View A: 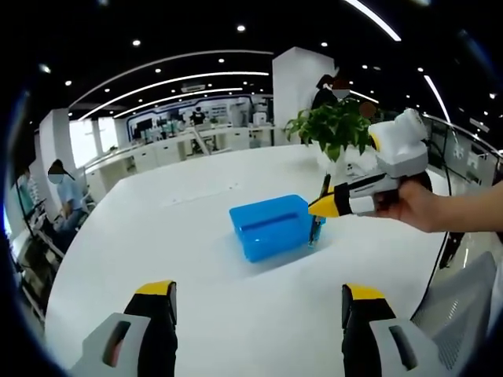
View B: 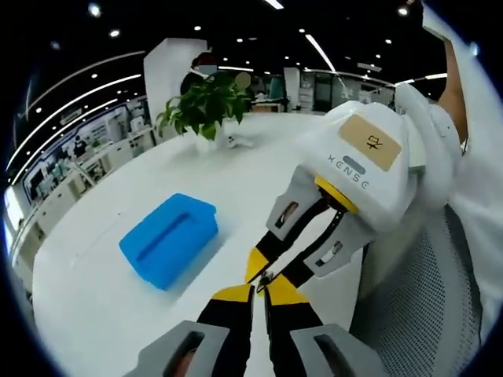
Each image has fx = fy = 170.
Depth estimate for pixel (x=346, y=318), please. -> Looks like 15.5 cm.
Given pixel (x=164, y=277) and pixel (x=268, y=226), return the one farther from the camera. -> Pixel (x=164, y=277) is more distant.
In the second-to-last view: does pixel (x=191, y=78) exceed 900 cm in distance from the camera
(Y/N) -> N
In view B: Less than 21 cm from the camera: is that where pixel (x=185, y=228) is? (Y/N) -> N
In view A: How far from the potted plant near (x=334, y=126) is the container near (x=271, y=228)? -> That's roughly 43.5 cm.
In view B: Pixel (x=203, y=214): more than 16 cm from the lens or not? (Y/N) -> Y
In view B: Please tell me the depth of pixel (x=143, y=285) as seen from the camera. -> Looks like 20.5 cm.
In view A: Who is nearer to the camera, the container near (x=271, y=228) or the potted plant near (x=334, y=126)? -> Should be the container.
